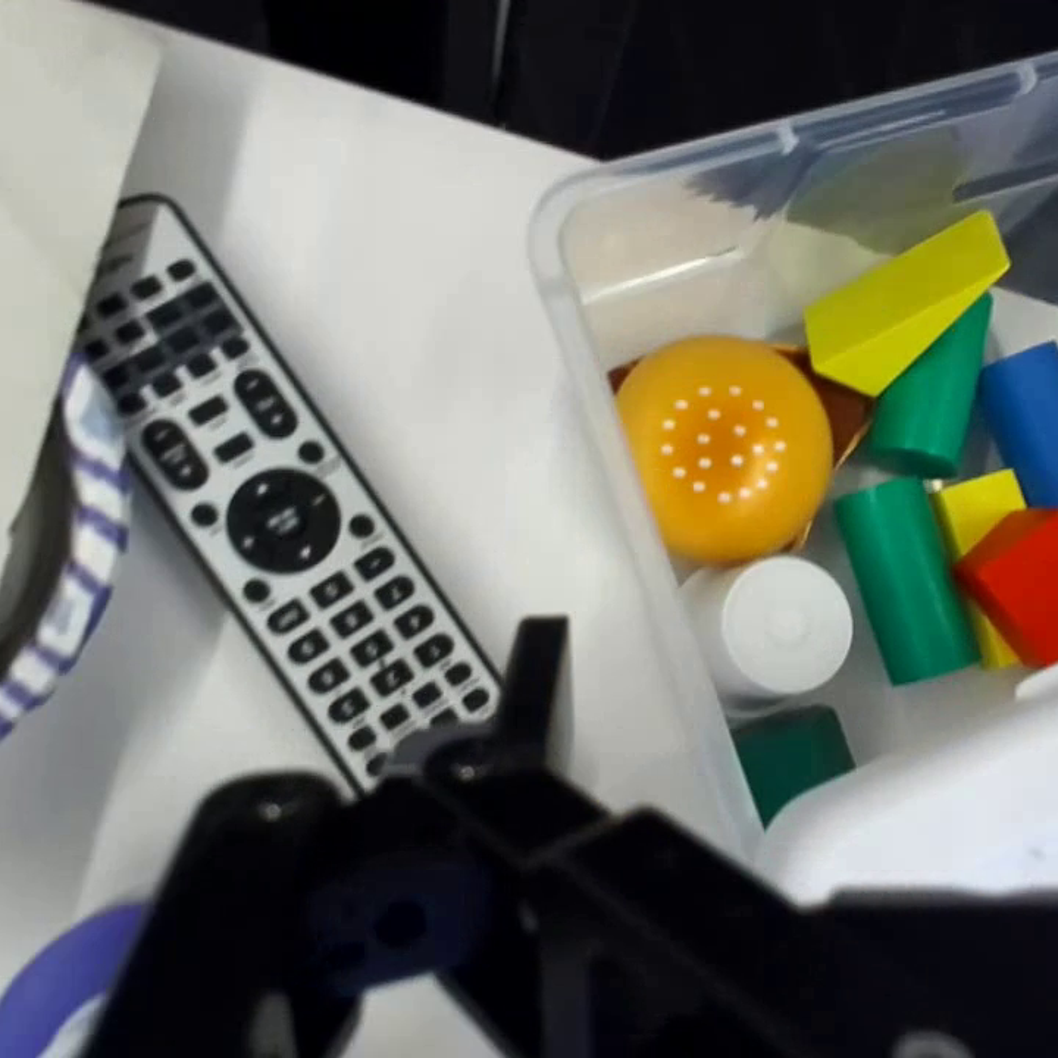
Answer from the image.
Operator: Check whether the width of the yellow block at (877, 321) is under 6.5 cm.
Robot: Yes
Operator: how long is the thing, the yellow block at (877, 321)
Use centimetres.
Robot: It measures roughly 6.7 cm.
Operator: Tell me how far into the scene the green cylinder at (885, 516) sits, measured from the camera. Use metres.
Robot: The camera is 0.323 m from the green cylinder at (885, 516).
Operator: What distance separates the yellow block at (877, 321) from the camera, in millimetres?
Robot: Estimated at 329 mm.
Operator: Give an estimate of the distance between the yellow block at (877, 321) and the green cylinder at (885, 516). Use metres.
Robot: That's roughly 0.060 m.
